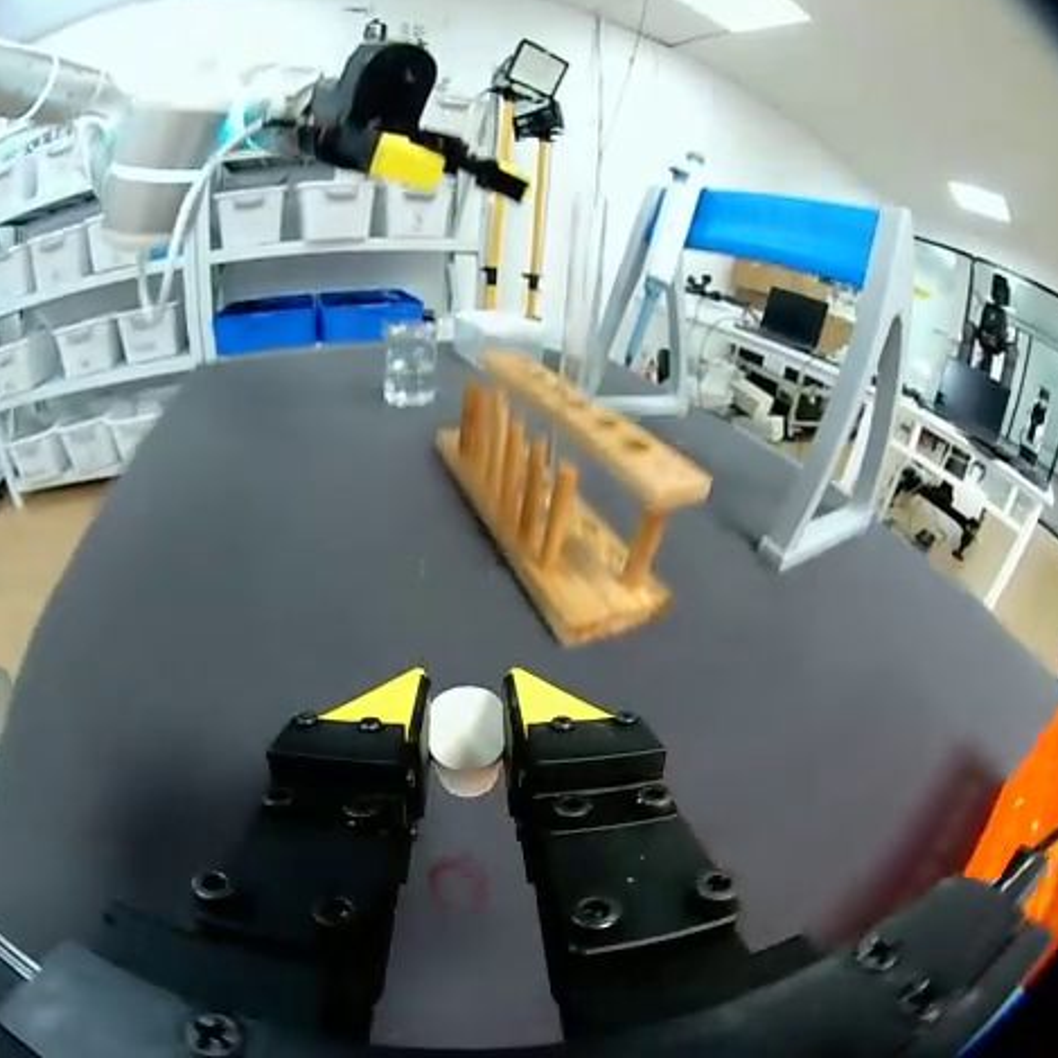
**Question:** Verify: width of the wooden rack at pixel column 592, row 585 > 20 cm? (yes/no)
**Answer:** No.

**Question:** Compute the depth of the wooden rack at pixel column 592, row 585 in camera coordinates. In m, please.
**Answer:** Close to 0.249 m.

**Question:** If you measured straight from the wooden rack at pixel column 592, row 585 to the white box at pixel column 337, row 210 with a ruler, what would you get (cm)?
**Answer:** Estimated: 175.3 cm.

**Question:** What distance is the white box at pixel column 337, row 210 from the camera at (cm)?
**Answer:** 147.4 cm.

